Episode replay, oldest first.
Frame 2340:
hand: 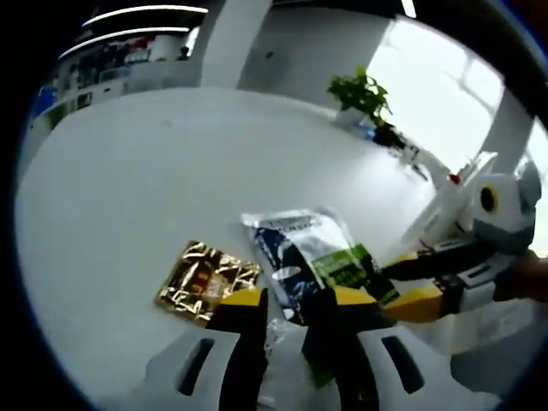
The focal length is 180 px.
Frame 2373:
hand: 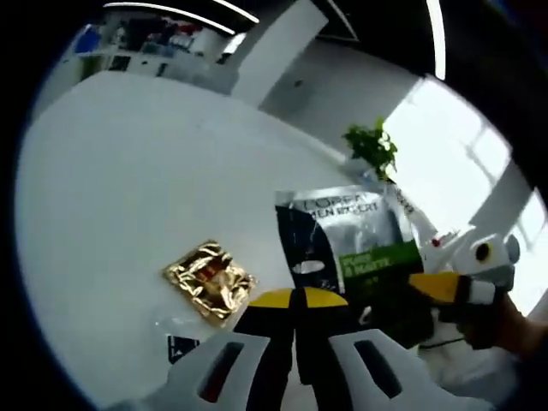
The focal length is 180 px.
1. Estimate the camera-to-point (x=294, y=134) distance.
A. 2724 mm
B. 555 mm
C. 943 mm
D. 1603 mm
C. 943 mm
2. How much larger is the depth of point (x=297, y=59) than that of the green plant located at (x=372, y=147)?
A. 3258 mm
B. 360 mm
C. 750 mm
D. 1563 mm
D. 1563 mm
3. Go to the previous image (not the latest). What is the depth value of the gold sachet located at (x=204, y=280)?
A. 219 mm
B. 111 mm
B. 111 mm
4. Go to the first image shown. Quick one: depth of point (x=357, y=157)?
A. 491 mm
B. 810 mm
A. 491 mm
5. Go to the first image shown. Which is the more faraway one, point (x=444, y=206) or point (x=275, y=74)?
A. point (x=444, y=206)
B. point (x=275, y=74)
B. point (x=275, y=74)
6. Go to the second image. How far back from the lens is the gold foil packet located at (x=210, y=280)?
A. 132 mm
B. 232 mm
A. 132 mm
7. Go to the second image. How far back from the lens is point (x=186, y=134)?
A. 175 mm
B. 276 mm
B. 276 mm
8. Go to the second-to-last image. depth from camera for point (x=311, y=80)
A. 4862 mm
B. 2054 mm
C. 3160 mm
B. 2054 mm
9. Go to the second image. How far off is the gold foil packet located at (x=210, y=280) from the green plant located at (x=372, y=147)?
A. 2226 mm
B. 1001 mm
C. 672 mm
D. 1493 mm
B. 1001 mm
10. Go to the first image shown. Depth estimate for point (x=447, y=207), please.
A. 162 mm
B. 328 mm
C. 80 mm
A. 162 mm
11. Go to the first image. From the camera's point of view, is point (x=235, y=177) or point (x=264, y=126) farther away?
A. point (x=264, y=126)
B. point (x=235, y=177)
A. point (x=264, y=126)
